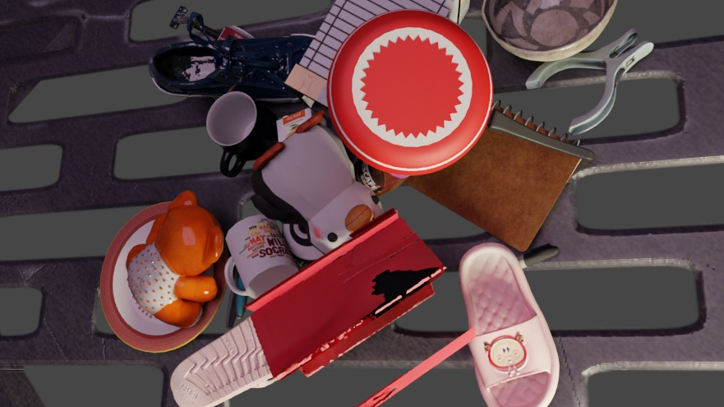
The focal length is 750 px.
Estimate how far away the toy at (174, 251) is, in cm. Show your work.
Opposite edges: (216, 219), (142, 310)
Actual size: about 17.1 cm
Apparent size = sqrt((216 - 142)^2 + (310 - 219)^2) = 117 px
Depth = focal length * actual size / apparent size = 750 * 17.1 / 117 = 109.6 cm
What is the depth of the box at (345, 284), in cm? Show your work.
Opposite edges: (263, 355), (425, 244)
Actual size: about 22.9 cm
Apparent size = sqrt((425 - 263)^2 + (355 - 244)^2) = 196 px
Depth = focal length * actual size / apparent size = 750 * 22.9 / 196 = 87.6 cm
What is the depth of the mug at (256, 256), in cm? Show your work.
Opposite edges: (238, 221), (269, 290)
Actual size: about 10.5 cm
Apparent size = sqrt((269 - 238)^2 + (290 - 221)^2) = 76 px
Depth = focal length * actual size / apparent size = 750 * 10.5 / 76 = 103.6 cm
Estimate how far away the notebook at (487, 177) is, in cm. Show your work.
Opposite edges: (410, 176), (530, 247)
Actual size: about 19.1 cm
Apparent size = sqrt((530 - 410)^2 + (247 - 176)^2) = 139 px
Depth = focal length * actual size / apparent size = 750 * 19.1 / 139 = 103.1 cm
